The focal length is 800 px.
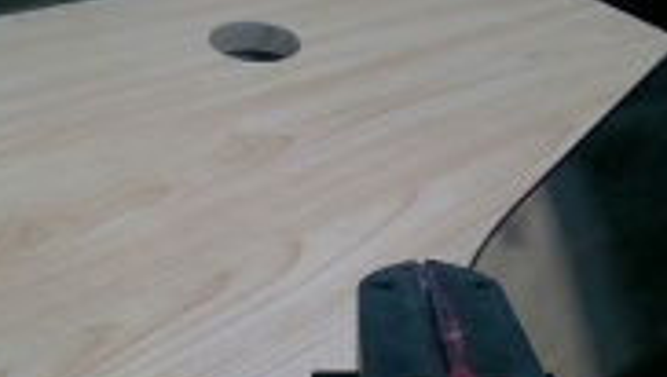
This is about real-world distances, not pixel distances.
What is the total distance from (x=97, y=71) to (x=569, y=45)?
0.277 meters

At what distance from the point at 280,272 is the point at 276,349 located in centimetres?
3.9

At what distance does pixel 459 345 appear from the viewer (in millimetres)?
86

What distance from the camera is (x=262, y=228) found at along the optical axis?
1.030 feet

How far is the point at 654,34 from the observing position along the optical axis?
526 millimetres

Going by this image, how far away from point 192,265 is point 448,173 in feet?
0.426

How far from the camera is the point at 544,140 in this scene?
39.7 centimetres

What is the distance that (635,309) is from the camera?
0.092m

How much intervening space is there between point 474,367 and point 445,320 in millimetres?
12

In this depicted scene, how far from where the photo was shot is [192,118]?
14.77 inches

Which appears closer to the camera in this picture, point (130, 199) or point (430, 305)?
point (430, 305)

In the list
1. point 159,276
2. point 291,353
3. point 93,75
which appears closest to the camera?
point 291,353

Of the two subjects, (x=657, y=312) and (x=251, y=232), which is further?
(x=251, y=232)

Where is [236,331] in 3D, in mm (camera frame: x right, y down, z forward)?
(-33, 49, 267)

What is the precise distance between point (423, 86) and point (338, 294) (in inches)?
6.86

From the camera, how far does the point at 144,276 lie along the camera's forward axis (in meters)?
0.284

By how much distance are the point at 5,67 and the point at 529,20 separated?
1.023 ft

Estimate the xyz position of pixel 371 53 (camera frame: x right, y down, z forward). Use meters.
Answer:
(0.022, -0.073, 0.452)

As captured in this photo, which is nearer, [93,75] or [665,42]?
[93,75]

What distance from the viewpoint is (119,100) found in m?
0.379

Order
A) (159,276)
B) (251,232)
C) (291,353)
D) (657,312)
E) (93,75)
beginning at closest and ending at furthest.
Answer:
(657,312) → (291,353) → (159,276) → (251,232) → (93,75)

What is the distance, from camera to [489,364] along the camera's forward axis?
0.082m

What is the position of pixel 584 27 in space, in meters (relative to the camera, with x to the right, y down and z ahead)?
(0.161, -0.101, 0.521)
